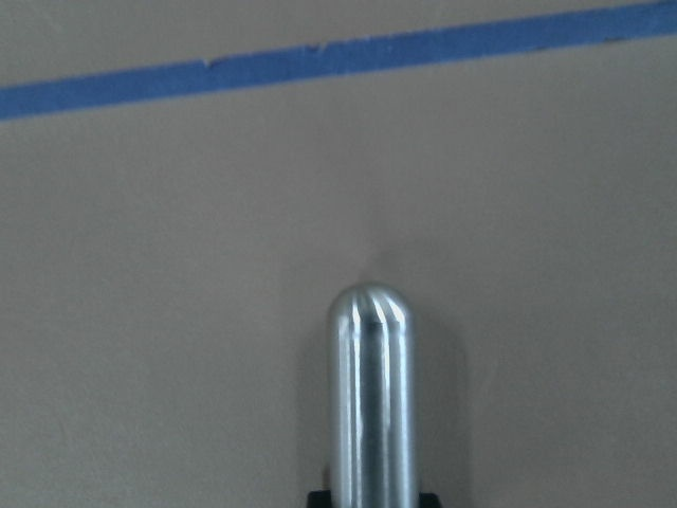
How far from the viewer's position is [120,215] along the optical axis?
0.15 m

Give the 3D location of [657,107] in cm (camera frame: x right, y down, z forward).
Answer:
(9.6, -4.5, 14.7)

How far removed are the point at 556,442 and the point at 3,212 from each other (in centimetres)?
18.8

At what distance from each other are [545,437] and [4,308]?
0.18 meters

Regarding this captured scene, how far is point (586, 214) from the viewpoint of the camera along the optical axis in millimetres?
150

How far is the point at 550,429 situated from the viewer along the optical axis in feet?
0.51

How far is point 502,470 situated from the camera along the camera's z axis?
0.16m

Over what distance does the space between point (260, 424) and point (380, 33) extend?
0.13 metres

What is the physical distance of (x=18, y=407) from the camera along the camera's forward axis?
15.8cm

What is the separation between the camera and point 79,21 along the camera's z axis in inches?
5.85

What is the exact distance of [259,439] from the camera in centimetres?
15.7

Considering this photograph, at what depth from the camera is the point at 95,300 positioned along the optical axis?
0.15m

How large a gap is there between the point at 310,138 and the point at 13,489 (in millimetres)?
150

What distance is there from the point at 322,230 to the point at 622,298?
95mm

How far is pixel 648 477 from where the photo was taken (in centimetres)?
15.5

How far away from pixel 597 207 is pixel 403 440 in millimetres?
91

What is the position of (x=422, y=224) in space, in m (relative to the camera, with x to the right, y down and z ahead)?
(0.026, -0.010, 0.151)

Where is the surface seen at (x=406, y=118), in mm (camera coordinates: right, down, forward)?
(20, -42, 149)
